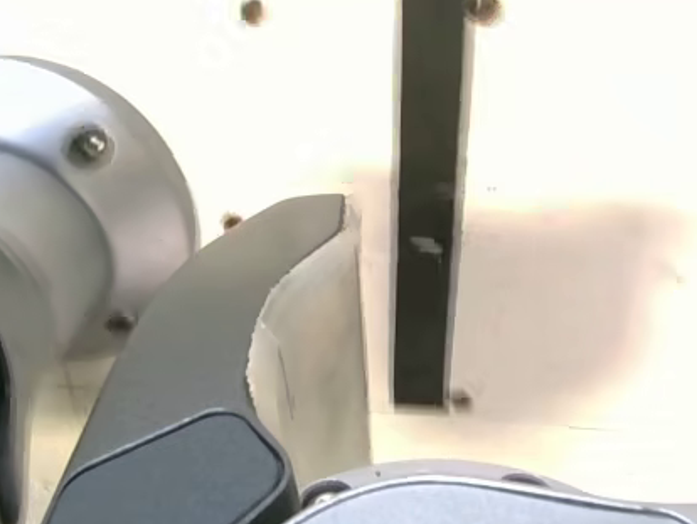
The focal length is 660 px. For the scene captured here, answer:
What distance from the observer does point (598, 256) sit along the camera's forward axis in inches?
8.25

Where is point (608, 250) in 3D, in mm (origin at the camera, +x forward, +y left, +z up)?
(208, -83, 4)

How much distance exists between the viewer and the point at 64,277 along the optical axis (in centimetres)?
17.9

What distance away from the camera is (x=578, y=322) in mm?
222

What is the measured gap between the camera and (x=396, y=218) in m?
0.21

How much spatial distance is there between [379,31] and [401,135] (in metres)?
0.03

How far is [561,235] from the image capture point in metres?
0.21

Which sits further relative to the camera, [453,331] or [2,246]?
[453,331]

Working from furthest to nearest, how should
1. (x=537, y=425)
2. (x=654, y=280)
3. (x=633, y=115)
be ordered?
1. (x=537, y=425)
2. (x=654, y=280)
3. (x=633, y=115)

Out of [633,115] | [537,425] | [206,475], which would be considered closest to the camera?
[206,475]

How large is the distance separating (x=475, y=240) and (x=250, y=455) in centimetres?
15.3

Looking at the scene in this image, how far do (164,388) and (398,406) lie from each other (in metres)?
0.18

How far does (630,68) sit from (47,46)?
16.7cm

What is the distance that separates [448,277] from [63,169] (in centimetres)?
12.2

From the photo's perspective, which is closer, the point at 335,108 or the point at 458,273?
the point at 335,108

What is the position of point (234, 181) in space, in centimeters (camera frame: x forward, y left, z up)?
(20.8, 3.6, 2.5)

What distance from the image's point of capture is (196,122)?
0.20 meters

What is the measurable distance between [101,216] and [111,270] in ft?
0.06

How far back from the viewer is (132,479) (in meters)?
0.07

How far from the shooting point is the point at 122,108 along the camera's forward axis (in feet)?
0.65

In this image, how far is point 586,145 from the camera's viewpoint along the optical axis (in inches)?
7.59

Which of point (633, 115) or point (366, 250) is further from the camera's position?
point (366, 250)

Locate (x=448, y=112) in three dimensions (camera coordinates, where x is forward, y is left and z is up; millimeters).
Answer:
(192, -29, 44)
